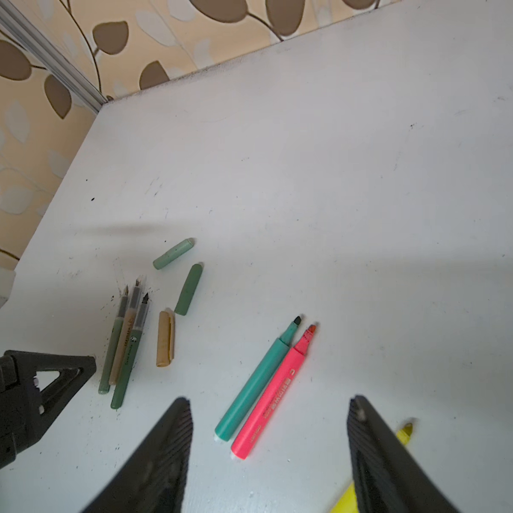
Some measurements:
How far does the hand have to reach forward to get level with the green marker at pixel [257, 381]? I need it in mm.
122
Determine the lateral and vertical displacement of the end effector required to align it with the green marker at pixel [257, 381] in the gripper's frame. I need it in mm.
left by 9, down by 128
